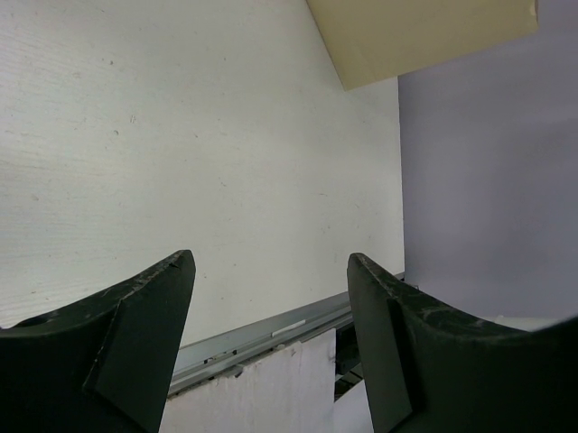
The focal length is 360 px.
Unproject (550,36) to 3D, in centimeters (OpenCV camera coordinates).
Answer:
(52.5, -35.9, 68.8)

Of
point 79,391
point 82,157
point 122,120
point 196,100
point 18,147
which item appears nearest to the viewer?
point 79,391

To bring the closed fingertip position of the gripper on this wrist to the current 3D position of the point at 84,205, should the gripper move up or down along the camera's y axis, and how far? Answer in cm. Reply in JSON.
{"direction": "up", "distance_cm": 2.8}

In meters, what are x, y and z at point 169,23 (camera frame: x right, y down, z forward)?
(-0.105, -0.182, 0.326)

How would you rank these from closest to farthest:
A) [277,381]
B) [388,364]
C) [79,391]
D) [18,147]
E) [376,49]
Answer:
[79,391]
[388,364]
[18,147]
[277,381]
[376,49]

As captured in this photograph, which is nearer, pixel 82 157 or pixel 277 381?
pixel 82 157

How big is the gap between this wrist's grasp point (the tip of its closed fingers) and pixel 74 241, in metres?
0.181

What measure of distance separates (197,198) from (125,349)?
26.9 centimetres

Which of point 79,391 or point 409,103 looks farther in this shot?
point 409,103

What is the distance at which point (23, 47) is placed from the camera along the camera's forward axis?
0.771ft

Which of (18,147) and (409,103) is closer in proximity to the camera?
(18,147)

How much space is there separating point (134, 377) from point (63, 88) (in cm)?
24.2

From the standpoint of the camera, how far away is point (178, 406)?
32.1 cm

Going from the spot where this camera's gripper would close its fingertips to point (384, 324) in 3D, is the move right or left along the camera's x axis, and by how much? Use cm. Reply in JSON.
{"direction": "right", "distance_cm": 3.3}

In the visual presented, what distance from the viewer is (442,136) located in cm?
80.7

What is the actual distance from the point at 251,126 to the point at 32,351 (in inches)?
14.93

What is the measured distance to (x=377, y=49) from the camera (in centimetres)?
52.1

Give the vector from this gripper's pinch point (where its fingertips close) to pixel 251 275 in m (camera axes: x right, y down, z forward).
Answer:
(-0.030, 0.047, 0.256)

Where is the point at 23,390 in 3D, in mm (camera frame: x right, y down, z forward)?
(-42, 28, 57)

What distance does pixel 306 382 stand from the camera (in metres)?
0.482

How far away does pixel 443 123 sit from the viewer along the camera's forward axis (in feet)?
2.641

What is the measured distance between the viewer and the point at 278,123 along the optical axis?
0.452 metres

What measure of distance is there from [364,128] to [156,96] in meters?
0.436

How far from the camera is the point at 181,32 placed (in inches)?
13.21

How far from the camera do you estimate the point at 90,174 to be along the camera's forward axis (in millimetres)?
267

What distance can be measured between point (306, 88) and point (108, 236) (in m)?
0.348

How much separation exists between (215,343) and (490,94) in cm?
75.4
